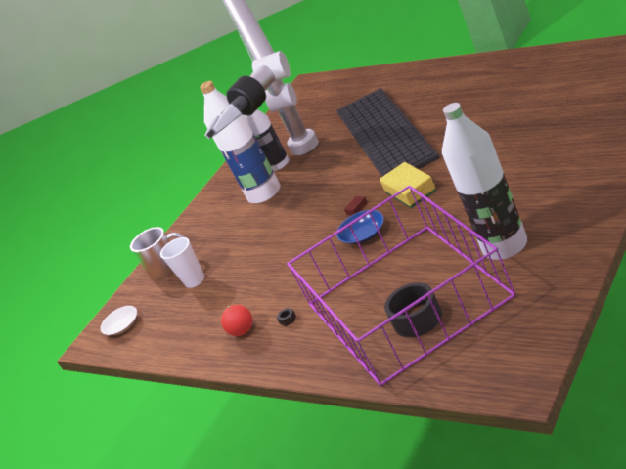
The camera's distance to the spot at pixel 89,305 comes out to three hundred sixty-four centimetres.
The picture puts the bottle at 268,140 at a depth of two hundred forty centimetres.
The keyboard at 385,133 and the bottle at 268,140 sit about twenty-nine centimetres from each other.
